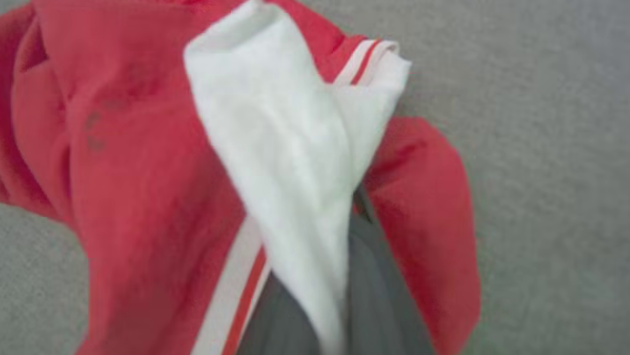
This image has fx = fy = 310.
Estimate how far from the lens point (460, 59) is. -> Approximately 149 millimetres.
Point (504, 332) is how far from point (555, 179)? -> Approximately 67 millimetres.
Depth to point (5, 295), please. -> Approximately 149 millimetres.
How far away from the viewer does point (504, 332) sit? -> Approximately 116 millimetres.
closest to cam between point (502, 21) and point (488, 183)? -> Point (488, 183).
